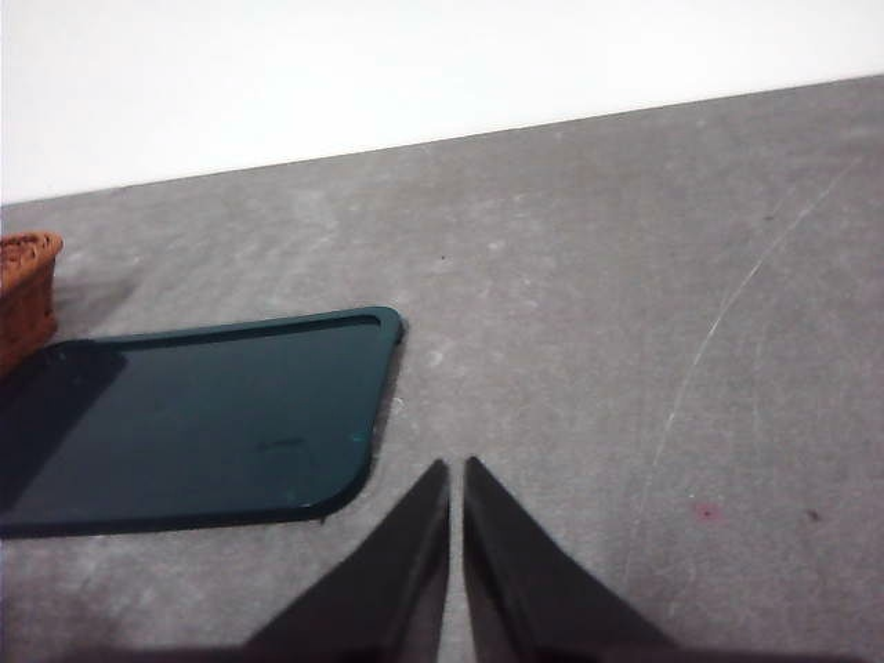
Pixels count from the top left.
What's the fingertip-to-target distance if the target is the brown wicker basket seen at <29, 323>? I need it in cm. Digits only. 44.0
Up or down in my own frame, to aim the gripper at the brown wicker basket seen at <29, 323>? down
